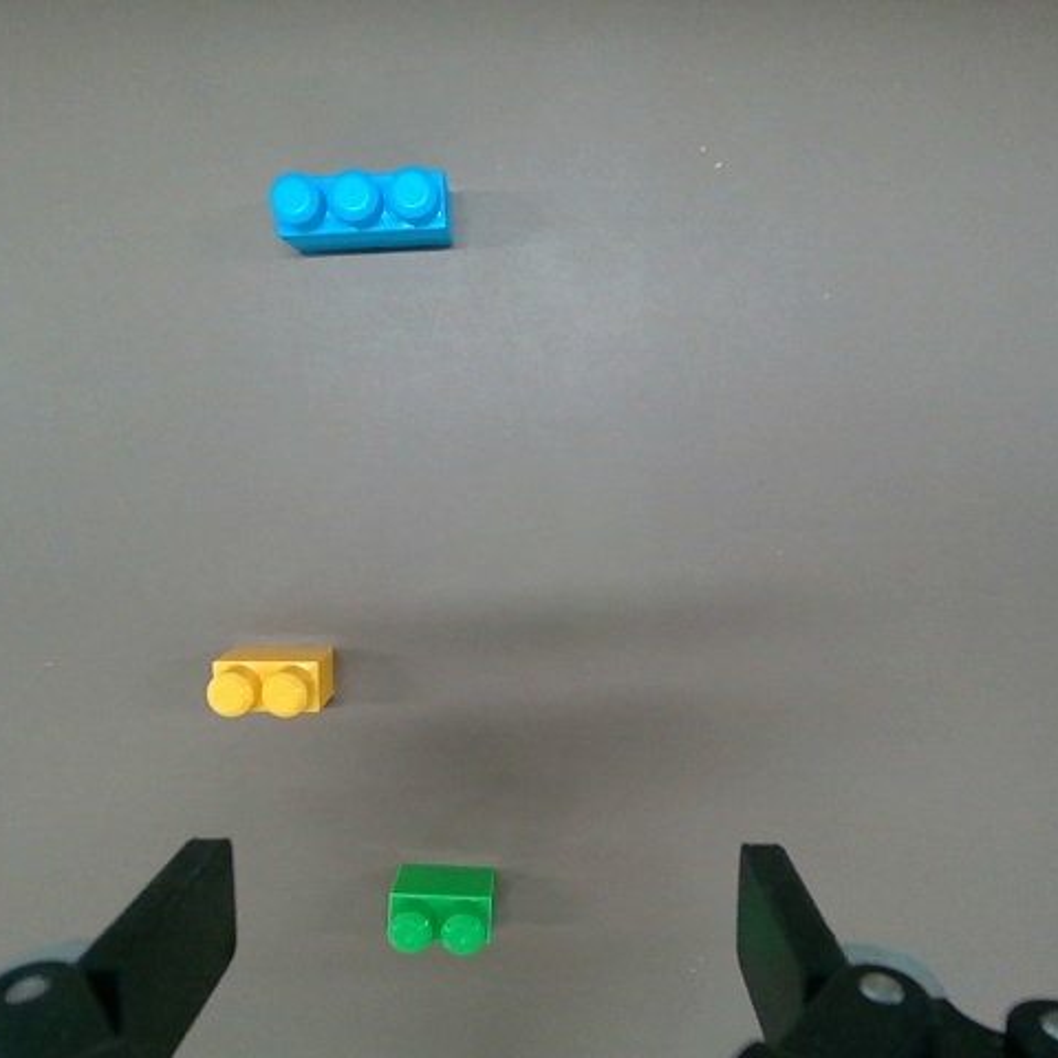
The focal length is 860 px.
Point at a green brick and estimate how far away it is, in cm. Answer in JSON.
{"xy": [444, 909], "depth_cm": 51.5}
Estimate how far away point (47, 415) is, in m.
0.521
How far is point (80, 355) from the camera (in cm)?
51.7
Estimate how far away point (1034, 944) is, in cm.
56.7
